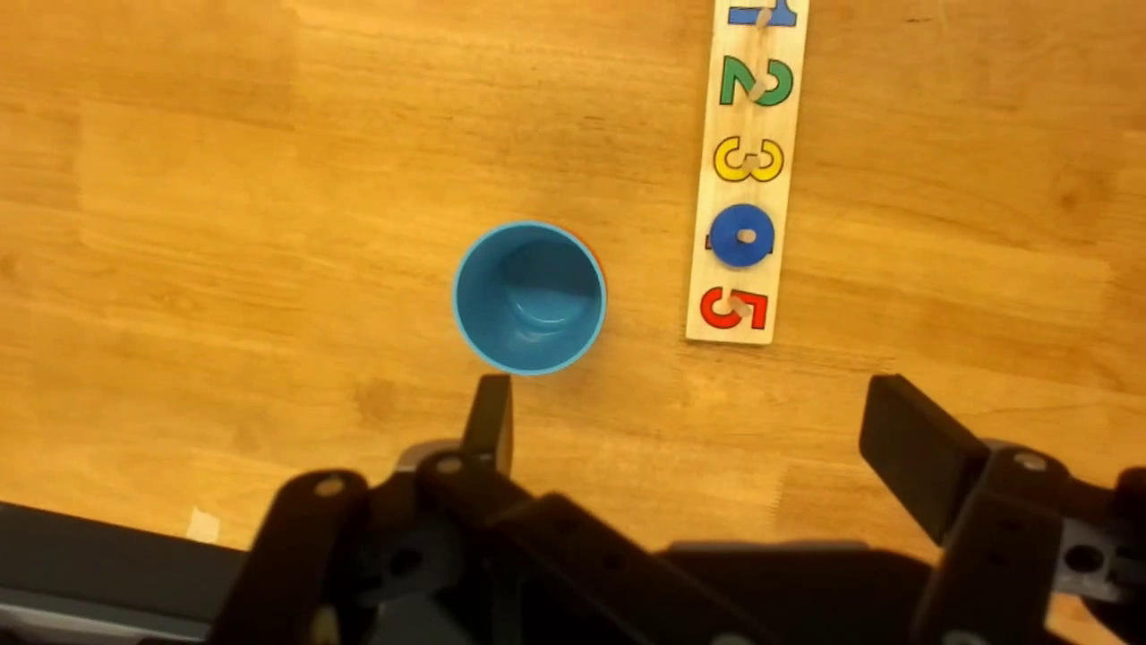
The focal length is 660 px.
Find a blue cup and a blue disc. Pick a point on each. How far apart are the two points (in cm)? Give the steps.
Blue cup: pixel (531, 279), depth ≈ 42.3 cm
Blue disc: pixel (741, 218), depth ≈ 39.1 cm
Gap in the image plane ≈ 13.2 cm
Depth gap = 42.3 - 39.1 = 3.2 cm
Straight-line distance = √(gap in the image plane² + depth gap²) = √(13.2² + 3.2²) = 13.6 cm
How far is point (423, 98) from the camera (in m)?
0.418
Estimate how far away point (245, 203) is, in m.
0.440
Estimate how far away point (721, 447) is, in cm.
43.1
